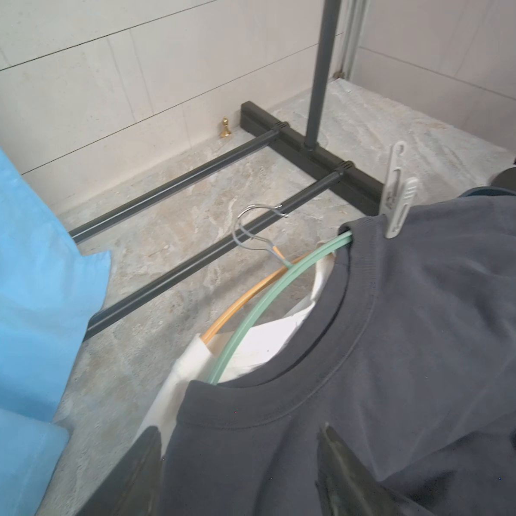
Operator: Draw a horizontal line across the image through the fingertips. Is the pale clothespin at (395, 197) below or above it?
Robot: The pale clothespin at (395, 197) appears above the fingertips in the image.
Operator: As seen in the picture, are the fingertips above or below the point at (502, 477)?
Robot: The fingertips appear above the point at (502, 477) in the picture.
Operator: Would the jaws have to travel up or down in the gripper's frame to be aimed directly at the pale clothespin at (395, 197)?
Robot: Shift up.
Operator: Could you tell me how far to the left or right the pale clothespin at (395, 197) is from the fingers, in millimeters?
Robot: For the pale clothespin at (395, 197): 130 mm right.
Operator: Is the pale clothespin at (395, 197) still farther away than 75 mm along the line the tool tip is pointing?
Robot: Yes.
